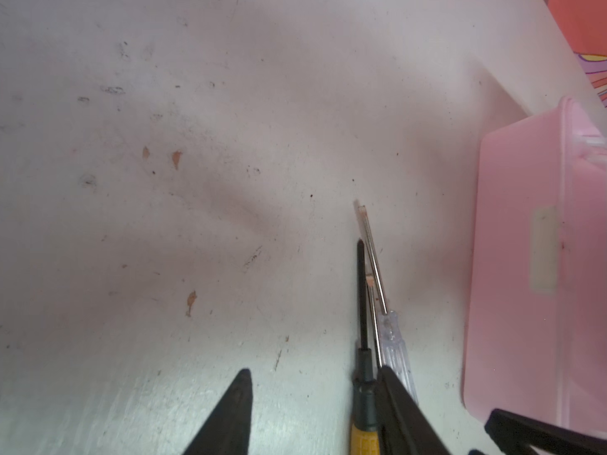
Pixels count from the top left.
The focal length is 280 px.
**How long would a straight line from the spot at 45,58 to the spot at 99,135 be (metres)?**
0.031 m

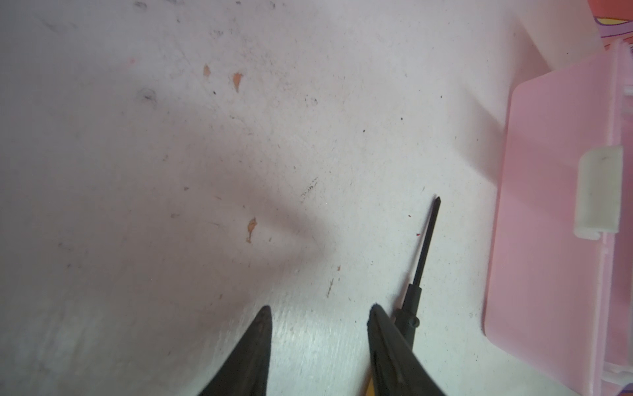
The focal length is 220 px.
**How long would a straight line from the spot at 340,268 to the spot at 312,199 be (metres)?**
0.043 m

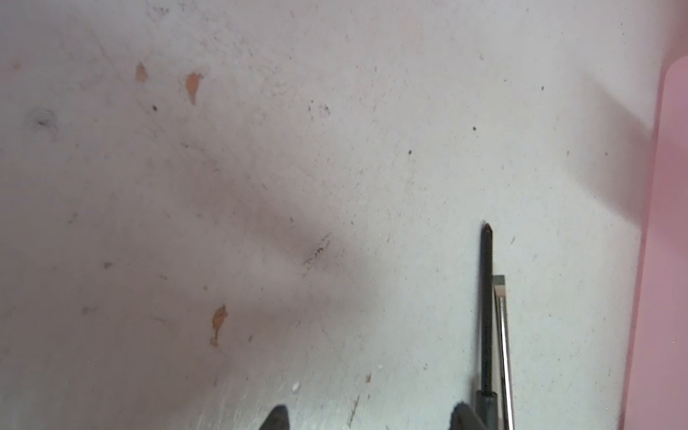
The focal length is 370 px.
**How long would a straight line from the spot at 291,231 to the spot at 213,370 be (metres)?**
0.044 m

